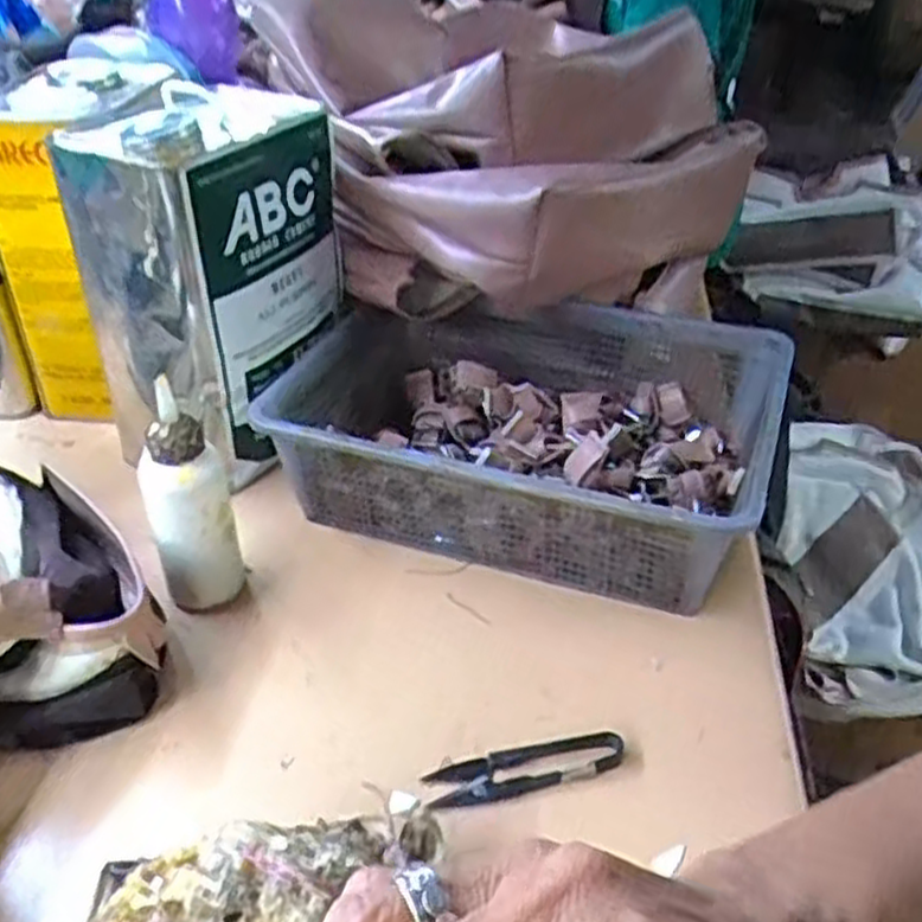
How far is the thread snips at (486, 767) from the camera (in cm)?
44.6
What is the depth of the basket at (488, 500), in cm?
61.5
